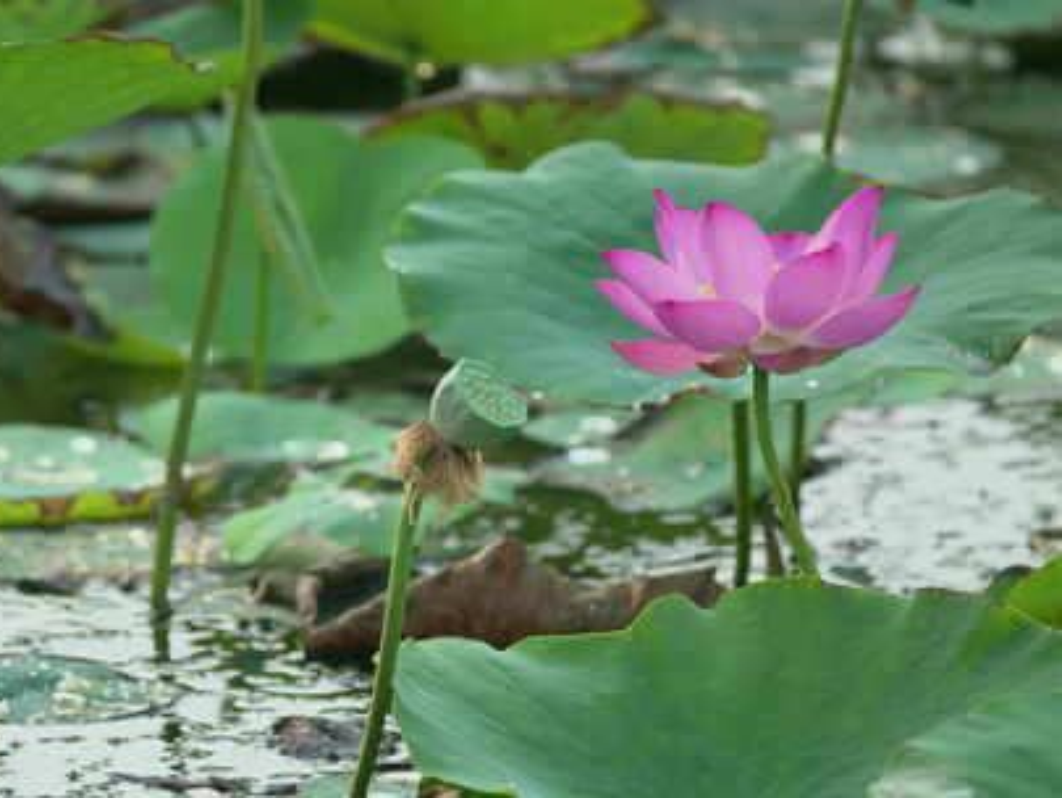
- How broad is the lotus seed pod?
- approx. 0.2 feet
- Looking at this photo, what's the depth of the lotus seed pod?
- approx. 7.3 feet
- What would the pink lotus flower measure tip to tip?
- approx. 0.6 feet
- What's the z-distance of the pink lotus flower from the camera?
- approx. 7.5 feet
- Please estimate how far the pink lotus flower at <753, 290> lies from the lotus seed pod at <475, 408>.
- approx. 0.7 feet
